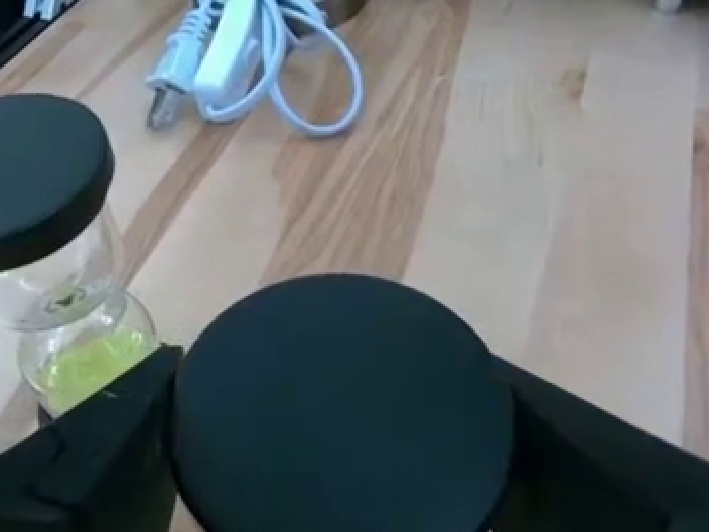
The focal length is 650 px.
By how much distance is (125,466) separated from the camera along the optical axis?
0.070 m

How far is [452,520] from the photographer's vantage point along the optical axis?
0.079 meters

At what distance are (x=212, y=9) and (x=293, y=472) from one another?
25.7cm

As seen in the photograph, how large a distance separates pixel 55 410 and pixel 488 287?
0.142 m

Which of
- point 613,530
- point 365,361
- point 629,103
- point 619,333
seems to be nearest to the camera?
point 613,530

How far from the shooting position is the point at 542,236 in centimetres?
24.3

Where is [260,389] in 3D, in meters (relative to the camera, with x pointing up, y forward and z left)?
(-0.017, 0.088, 0.013)

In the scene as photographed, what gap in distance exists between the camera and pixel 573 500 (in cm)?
7.8

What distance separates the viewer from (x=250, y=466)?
8.1 cm

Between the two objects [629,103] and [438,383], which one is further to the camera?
[629,103]

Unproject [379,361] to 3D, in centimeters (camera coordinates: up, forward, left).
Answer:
(-1.3, 9.1, -0.3)

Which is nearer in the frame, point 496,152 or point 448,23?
point 496,152

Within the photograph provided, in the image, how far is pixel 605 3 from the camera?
347mm

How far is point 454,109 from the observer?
29.1 centimetres

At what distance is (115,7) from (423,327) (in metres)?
0.335

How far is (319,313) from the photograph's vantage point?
0.313ft

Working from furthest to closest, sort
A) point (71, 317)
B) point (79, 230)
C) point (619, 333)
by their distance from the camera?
point (619, 333), point (71, 317), point (79, 230)

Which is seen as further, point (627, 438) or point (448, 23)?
point (448, 23)

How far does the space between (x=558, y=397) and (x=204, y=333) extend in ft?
0.160

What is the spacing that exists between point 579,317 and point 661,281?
33 mm

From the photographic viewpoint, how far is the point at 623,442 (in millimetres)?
77

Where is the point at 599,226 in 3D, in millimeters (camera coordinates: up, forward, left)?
(14, 247, -85)

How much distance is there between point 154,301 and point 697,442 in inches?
6.64
